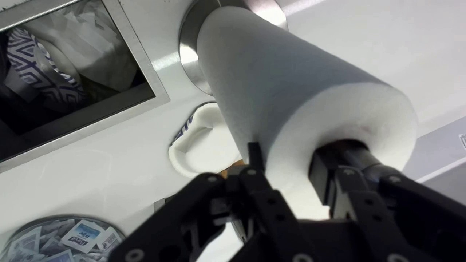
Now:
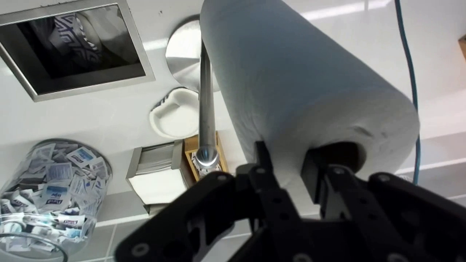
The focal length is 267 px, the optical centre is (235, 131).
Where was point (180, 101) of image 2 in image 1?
[210, 121]
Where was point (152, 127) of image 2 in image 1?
[175, 167]
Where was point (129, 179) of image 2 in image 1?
hidden
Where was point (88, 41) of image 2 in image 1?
[61, 72]
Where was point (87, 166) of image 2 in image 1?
[95, 247]
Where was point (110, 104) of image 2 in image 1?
[111, 149]
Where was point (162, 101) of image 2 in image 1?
[184, 128]
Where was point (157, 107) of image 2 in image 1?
[178, 139]
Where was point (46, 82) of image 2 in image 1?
[11, 142]
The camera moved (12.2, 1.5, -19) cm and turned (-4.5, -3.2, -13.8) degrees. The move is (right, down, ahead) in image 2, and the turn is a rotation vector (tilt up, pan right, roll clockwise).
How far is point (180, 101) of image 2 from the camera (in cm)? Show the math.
Same point in image 1: (210, 121)
Lens distortion: small
With the camera's turn undone = (210, 121) rotated by (4.5, 3.2, 13.8) degrees = (230, 96)
Shift in x = 230 − 180 = 50 px
Pixels from centre = 230 − 235 = -5 px
Depth = (focal length × move right − pixels from centre × move ahead) / shift = (267 × 12.2 − (-5) × (-19)) / 50 = (3257.4 − 95) / 50 = 3162.4 / 50 = 63.2 cm
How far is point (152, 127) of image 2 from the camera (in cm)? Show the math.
Same point in image 1: (175, 167)
Lens distortion: small
With the camera's turn undone = (175, 167) rotated by (4.5, 3.2, 13.8) degrees = (186, 132)
Shift in x = 186 − 152 = 34 px
Pixels from centre = 186 − 235 = -49 px
Depth = (focal length × move right − pixels from centre × move ahead) / shift = (267 × 12.2 − (-49) × (-19)) / 34 = (3257.4 − 931) / 34 = 2326.4 / 34 = 68.4 cm
